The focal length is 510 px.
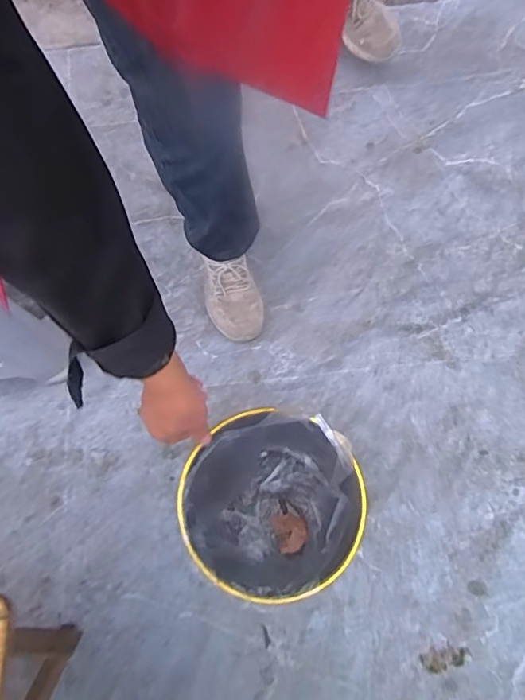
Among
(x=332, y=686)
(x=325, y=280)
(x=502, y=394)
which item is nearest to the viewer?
(x=332, y=686)

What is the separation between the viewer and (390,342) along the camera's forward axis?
93.6 centimetres

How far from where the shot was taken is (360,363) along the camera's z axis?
93.5 centimetres

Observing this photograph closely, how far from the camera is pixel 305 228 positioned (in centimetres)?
101.5

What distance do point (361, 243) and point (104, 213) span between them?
70.8 centimetres

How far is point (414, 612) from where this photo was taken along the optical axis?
80.9 centimetres

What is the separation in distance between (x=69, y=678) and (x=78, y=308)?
72.3cm

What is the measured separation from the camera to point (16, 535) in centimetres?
88.4

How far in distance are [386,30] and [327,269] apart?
468 millimetres

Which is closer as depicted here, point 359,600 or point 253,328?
point 359,600

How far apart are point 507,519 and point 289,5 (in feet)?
2.603

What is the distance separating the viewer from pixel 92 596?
2.751 feet

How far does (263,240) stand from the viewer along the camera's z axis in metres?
1.007

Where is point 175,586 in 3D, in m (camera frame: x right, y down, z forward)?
(-0.142, 0.386, 0.837)

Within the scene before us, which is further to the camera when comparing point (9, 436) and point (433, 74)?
point (433, 74)

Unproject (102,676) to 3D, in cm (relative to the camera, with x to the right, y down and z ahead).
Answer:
(-25.3, 51.6, 81.1)

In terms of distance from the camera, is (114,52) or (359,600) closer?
(114,52)

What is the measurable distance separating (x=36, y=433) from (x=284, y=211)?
2.080 feet

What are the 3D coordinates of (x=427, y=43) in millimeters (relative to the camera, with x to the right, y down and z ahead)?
(350, -649, 1087)

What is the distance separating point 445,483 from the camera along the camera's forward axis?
863mm

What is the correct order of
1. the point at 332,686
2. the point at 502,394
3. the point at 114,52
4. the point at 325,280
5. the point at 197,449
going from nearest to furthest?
the point at 114,52
the point at 197,449
the point at 332,686
the point at 502,394
the point at 325,280

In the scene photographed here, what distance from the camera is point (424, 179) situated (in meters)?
1.000

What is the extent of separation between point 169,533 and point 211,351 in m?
0.326
